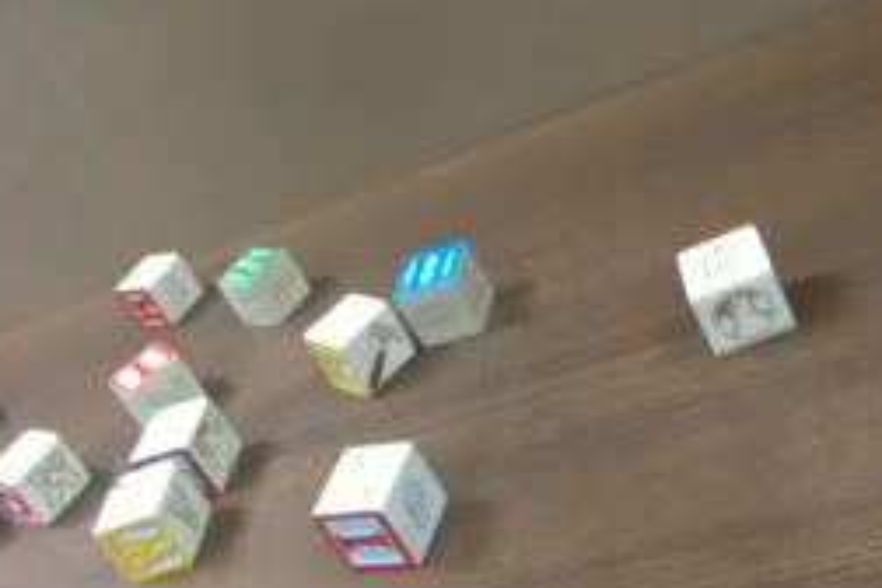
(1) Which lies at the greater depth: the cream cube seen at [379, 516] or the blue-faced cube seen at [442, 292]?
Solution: blue-faced cube
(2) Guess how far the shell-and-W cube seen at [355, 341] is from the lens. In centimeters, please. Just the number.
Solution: 47.1
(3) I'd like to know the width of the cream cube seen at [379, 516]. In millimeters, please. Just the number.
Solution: 40
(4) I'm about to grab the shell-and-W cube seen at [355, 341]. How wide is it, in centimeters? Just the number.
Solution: 3.8
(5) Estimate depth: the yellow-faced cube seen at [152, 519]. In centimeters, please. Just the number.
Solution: 42.3
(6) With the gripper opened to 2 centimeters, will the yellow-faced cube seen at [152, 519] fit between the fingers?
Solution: nope
